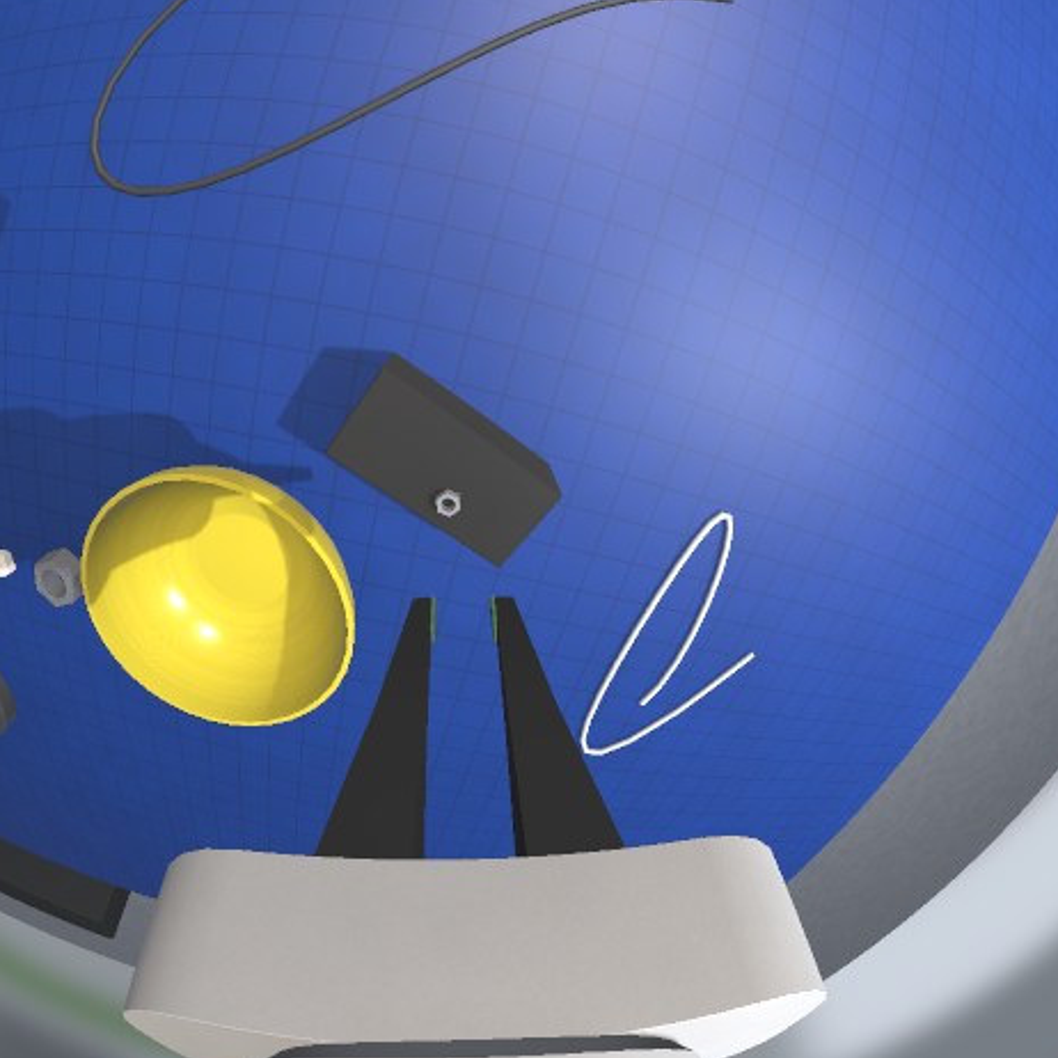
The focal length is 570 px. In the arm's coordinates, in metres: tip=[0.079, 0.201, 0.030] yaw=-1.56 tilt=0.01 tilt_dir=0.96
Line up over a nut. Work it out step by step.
Nut: pixel (447, 509)
Going straight down, the gripper lands at: (461, 511)
Offset right in the picture ≈ -0.007 m
Offset up in the picture ≈ 0.003 m
Picture right, in the arm's axes = (cos(yaw), sin(yaw)) = (cos(-1.56), sin(-1.56)) = (0.011, -1.000)
Picture up, in the arm's axes = (-sin(yaw), cos(yaw)) = (1.000, 0.011)
Move = offset right × picture right + offset up × picture up = -0.007 × (0.011, -1.000) + 0.003 × (1.000, 0.011) = (0.003, 0.007) m
Goal = tip + move = (0.079, 0.201) + (0.003, 0.007) = (0.082, 0.208) m
Distance to move = √(0.003² + 0.007²) = 0.008 m
Lined up before moving (within 0.02 m)? 0.008 < 0.02, so yes
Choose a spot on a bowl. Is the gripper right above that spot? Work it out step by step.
Bowl: pixel (220, 594)
Going straight down, the gripper lands at: (461, 511)
Offset right in the picture ≈ -0.146 m
Offset up in the picture ≈ -0.067 m
Picture right, in the arm's axes = (cos(yaw), sin(yaw)) = (cos(-1.56), sin(-1.56)) = (0.011, -1.000)
Picture up, in the arm's axes = (-sin(yaw), cos(yaw)) = (1.000, 0.011)
Move = offset right × picture right + offset up × picture up = -0.146 × (0.011, -1.000) + (-0.067) × (1.000, 0.011) = (-0.069, 0.145) m
Goal = tip + move = (0.079, 0.201) + (-0.069, 0.145) = (0.010, 0.346) m
Distance to move = √((-0.069)² + 0.145²) = 0.161 m
Lined up (within 0.02 m)? 0.161 ≥ 0.02, so no
